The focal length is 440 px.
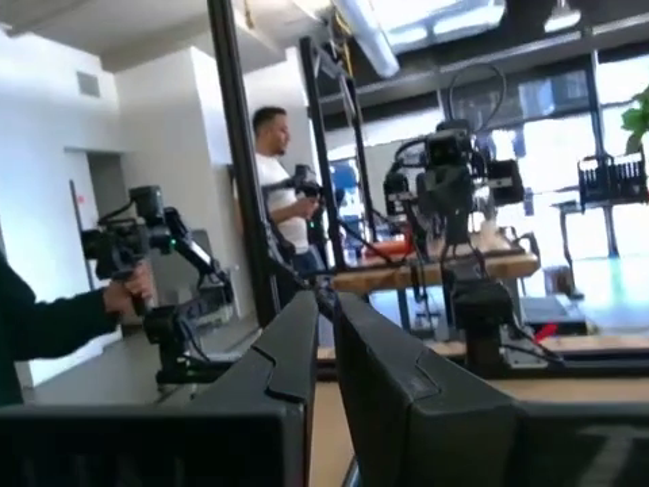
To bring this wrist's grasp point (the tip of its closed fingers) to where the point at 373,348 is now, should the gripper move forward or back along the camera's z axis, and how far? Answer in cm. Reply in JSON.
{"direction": "back", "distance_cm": 3.3}

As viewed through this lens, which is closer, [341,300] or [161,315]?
[341,300]

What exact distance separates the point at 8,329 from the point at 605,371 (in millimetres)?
962

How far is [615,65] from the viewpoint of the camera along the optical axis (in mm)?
2706

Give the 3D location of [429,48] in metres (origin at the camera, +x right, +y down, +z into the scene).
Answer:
(0.681, -1.280, 2.917)

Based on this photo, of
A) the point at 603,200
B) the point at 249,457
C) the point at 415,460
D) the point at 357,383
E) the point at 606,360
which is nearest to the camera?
the point at 249,457

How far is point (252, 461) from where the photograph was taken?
3.5 centimetres

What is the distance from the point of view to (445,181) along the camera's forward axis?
23.79 inches

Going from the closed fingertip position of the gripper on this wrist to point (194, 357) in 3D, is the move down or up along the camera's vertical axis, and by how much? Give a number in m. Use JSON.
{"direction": "down", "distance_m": 0.233}

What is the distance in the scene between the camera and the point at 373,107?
10.222 feet

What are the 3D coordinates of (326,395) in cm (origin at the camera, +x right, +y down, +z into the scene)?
(0.2, 24.7, 72.0)

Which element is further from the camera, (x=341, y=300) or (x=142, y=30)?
(x=142, y=30)

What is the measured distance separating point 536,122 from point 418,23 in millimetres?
993

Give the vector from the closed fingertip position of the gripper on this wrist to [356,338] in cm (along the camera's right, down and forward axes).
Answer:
(0.3, 0.1, -2.6)

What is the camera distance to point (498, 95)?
288.4cm

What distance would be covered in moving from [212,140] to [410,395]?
308.7 centimetres

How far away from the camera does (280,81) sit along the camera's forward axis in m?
3.106

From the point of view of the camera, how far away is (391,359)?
0.073 metres

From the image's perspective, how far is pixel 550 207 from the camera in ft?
9.523

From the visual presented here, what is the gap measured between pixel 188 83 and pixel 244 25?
56.8cm

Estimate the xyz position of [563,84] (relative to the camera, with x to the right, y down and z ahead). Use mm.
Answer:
(1465, -979, 2794)

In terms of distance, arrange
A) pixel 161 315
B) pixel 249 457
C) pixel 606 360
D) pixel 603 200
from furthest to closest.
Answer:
pixel 603 200
pixel 161 315
pixel 606 360
pixel 249 457

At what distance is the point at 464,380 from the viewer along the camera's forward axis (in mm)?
67

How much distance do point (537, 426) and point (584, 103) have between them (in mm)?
3280

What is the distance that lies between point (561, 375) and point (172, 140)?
286.3 centimetres

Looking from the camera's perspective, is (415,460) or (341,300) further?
(341,300)

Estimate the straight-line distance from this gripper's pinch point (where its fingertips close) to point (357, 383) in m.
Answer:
0.027
